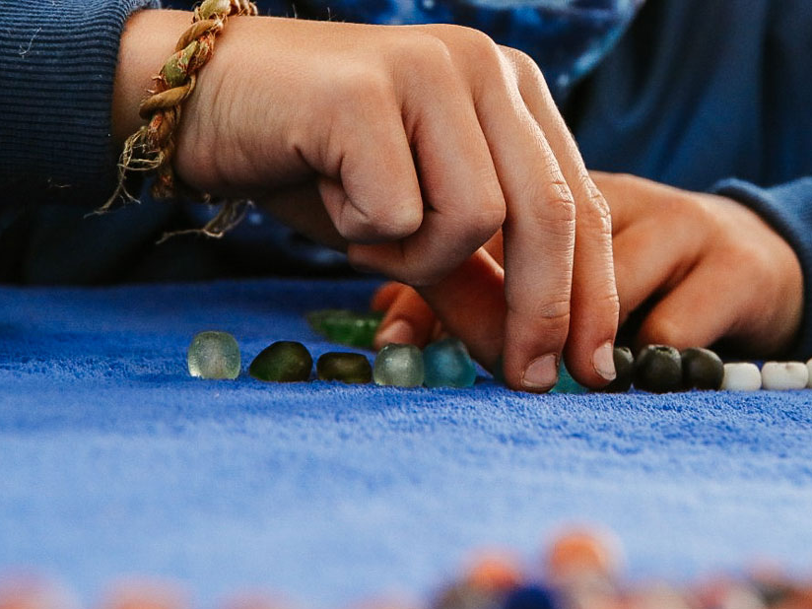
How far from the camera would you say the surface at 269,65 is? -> about 28.3 cm
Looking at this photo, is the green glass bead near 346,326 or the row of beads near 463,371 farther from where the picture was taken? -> the green glass bead
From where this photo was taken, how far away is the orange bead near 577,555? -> about 18.5 cm
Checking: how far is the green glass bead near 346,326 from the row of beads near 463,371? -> about 6.4 cm
